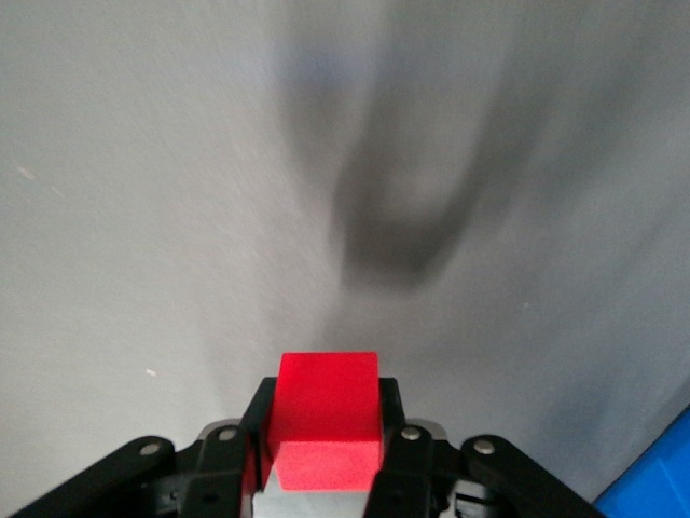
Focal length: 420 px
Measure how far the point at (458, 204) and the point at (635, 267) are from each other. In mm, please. 88
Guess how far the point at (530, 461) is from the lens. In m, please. 0.103
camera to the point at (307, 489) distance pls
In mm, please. 143
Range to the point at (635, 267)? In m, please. 0.186
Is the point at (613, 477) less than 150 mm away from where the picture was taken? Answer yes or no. no
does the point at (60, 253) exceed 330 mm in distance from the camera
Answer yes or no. no
